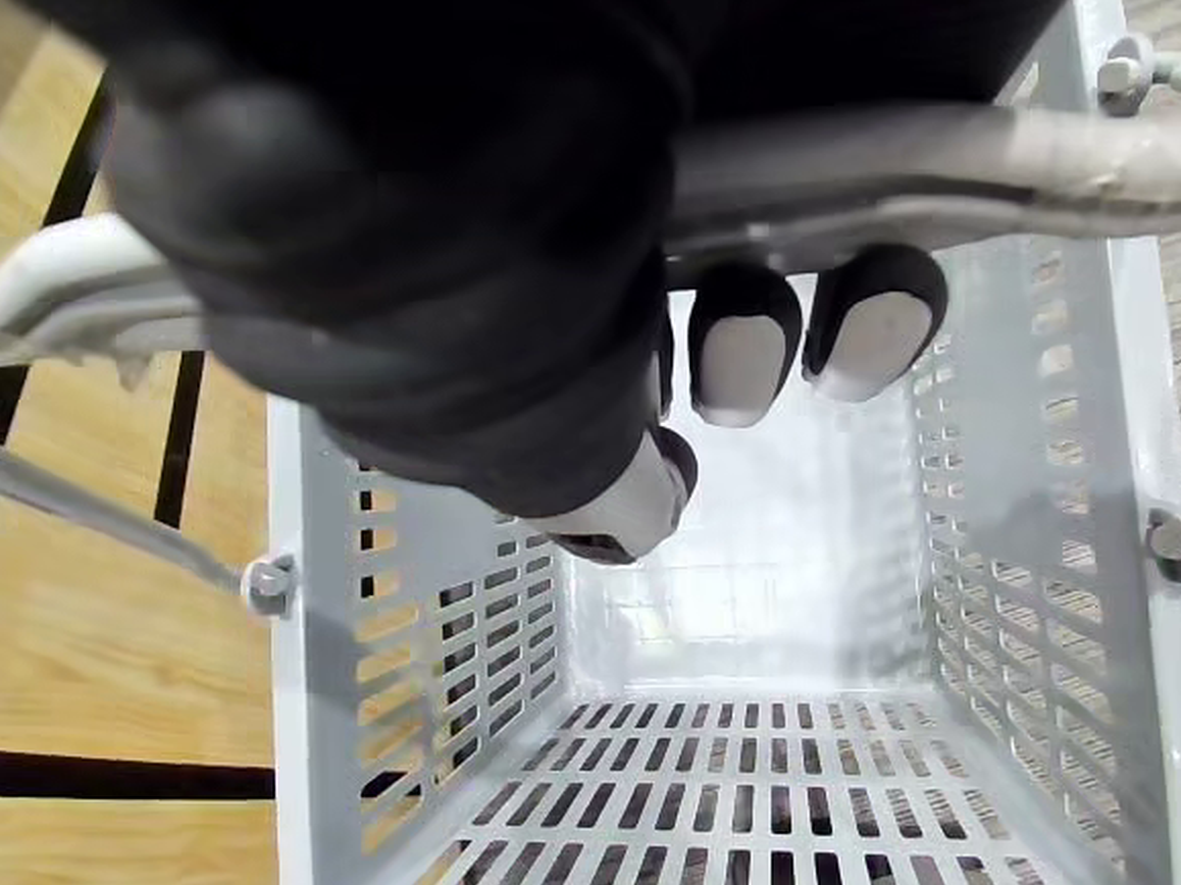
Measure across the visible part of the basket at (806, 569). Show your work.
Actual size ≈ 25.5 cm
Edges: (301, 583), (1151, 561)
Size in pixels = √((1151 − 301)² + (583 − 561)²) = 850 px
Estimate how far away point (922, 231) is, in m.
0.08
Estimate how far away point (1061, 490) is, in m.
0.20
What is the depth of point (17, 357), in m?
0.08
